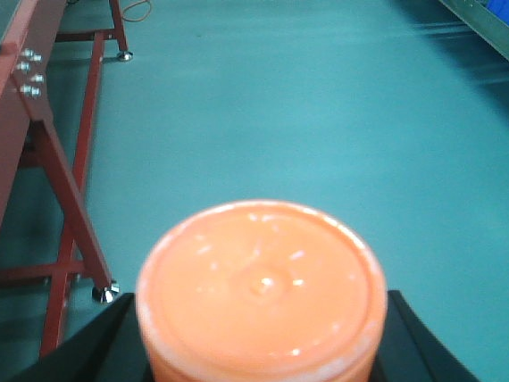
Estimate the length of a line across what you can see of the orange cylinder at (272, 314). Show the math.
True span ≈ 5.1 cm
Endpoints: (137, 314), (385, 314)
Apparent span = 385 - 137 = 248 px
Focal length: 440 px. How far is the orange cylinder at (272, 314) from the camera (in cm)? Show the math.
Depth = focal length × true span / apparent span = 440 × 5.1 / 248 = 9.0 cm
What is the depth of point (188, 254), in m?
0.101
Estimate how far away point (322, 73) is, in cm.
213.5
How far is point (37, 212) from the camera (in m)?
1.472
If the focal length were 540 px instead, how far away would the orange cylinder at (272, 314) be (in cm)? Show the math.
Depth = focal length × true span / apparent span = 540 × 5.1 / 248 = 11.1 cm
